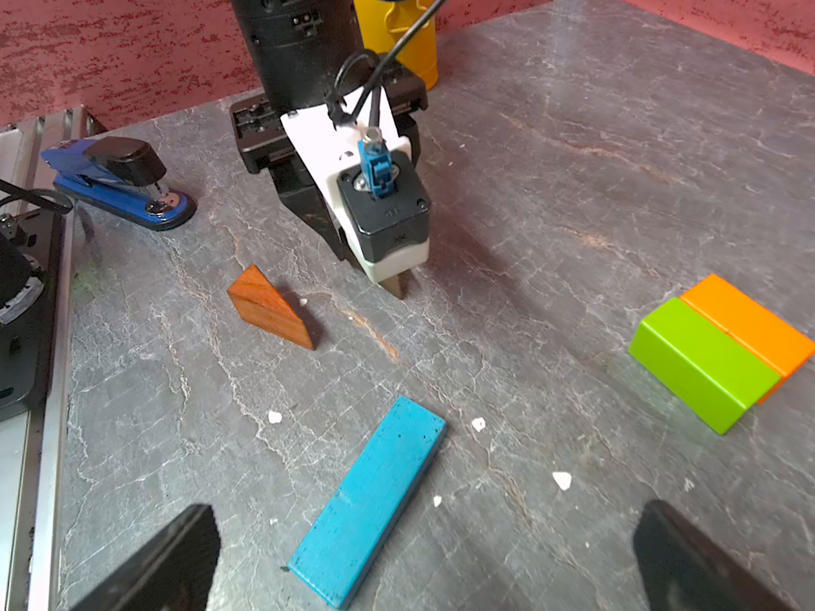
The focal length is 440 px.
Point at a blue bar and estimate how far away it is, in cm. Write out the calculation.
Pixel: (367, 501)
Edges: (341, 482), (398, 520)
Size in pixels = √((398 - 341)² + (520 - 482)²) = 69 px
Real size ≈ 3.2 cm
Distance = focal length · real size / size in pixels = 440 · 3.2 / 69 = 20.4 cm
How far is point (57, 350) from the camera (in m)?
0.291
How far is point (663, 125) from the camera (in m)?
0.409
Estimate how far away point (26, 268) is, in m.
0.305
